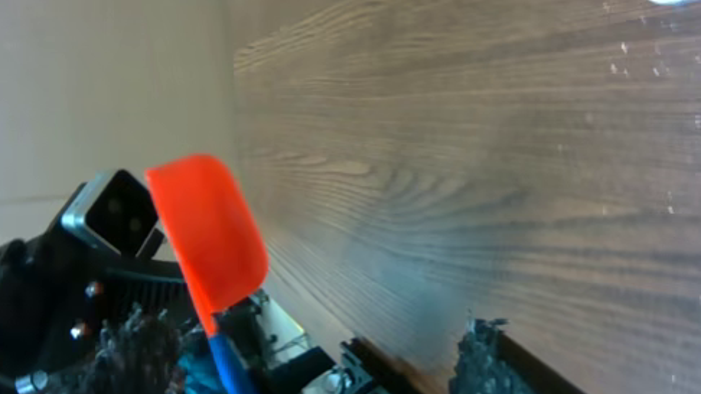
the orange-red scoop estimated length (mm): 58
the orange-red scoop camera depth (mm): 169
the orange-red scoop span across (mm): 30
